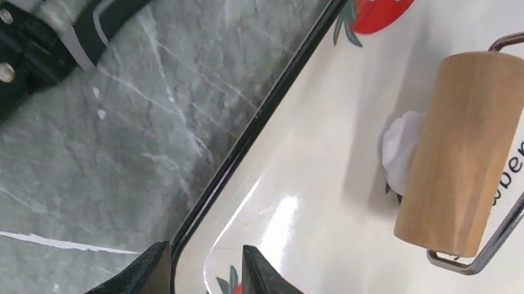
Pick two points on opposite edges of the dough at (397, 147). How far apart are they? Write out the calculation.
Actual size ≈ 4.3 cm
Endpoints: (387, 183), (408, 111)
Apparent size = sqrt((408 - 387)^2 + (183 - 111)^2) = 75 px
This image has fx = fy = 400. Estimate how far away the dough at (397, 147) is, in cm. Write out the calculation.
Distance = focal length * actual size / apparent size = 400 * 4.3 / 75 = 22.9 cm
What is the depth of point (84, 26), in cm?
18.1
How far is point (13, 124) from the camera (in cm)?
19.3
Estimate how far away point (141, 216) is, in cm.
21.5
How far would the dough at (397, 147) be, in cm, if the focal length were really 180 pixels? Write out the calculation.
Distance = focal length * actual size / apparent size = 180 * 4.3 / 75 = 10.3 cm
